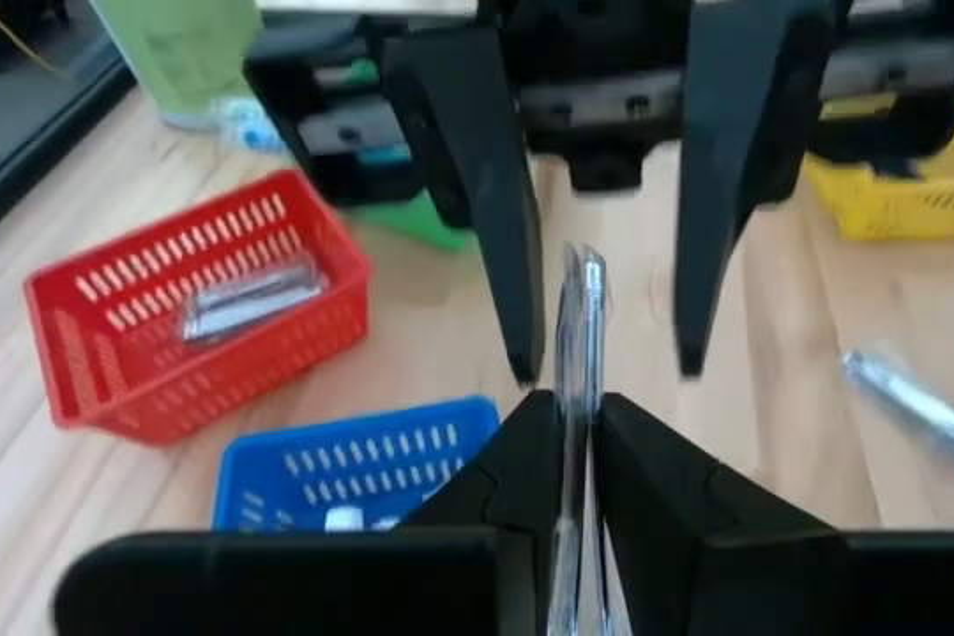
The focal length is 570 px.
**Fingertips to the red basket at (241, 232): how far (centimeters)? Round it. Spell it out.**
Thirty-one centimetres

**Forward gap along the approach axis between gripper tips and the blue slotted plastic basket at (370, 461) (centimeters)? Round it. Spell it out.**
Twelve centimetres

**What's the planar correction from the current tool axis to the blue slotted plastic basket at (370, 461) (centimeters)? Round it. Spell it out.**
Left by eight centimetres; down by nine centimetres

